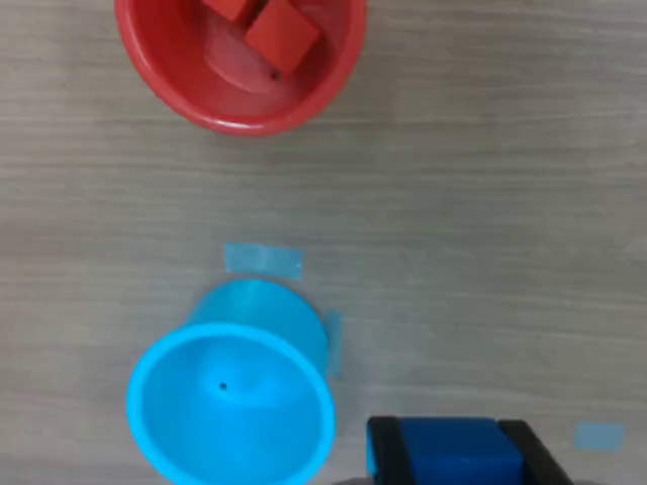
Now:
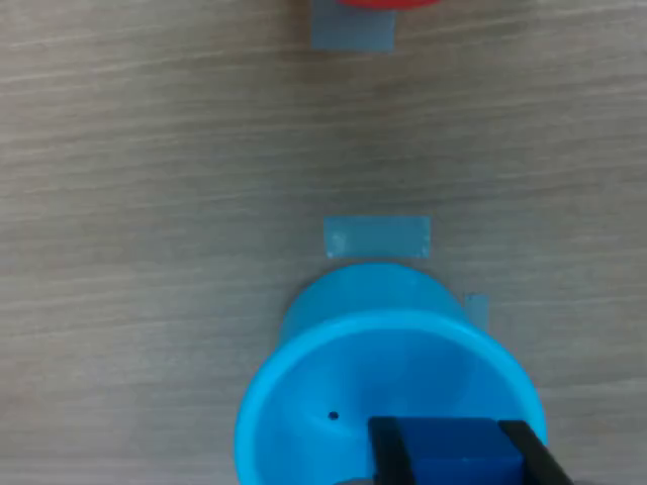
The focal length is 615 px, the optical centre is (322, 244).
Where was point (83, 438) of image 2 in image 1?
[40, 378]
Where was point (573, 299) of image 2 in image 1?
[404, 323]
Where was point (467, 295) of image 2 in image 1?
[327, 310]
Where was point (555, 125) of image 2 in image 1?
[395, 197]
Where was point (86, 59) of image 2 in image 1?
[58, 110]
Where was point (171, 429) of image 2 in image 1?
[104, 381]
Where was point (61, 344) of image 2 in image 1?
[28, 309]
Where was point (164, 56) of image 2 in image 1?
[114, 114]
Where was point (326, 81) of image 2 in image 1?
[230, 146]
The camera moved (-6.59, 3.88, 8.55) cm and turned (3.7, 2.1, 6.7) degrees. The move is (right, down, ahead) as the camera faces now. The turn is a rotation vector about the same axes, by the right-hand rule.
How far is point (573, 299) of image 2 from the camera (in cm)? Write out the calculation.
Match in image 1: (404, 323)
Lens distortion: small
Without the rotation = (404, 323) rotated by (-3.7, -2.1, -6.7) degrees = (393, 354)
Shift in x = 393 - 573 = -180 px
Pixels from centre = 393 - 322 = 71 px
Depth = (focal length * move right - pixels from centre * move ahead) / shift = (615 * (-6.59) - 71 * 8.55) / (-180) = (-4052.85 - 607.05) / (-180) = -4659.9 / (-180) = 25.9 cm
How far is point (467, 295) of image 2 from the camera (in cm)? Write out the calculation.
Match in image 1: (327, 310)
Lens distortion: small
Without the rotation = (327, 310) rotated by (-3.7, -2.1, -6.7) degrees = (315, 351)
Shift in x = 315 - 467 = -152 px
Pixels from centre = 315 - 322 = -7 px
Depth = (focal length * move right - pixels from centre * move ahead) / shift = (615 * (-6.59) - (-7) * 8.55) / (-152) = (-4052.85 - (-59.85)) / (-152) = -3993 / (-152) = 26.3 cm
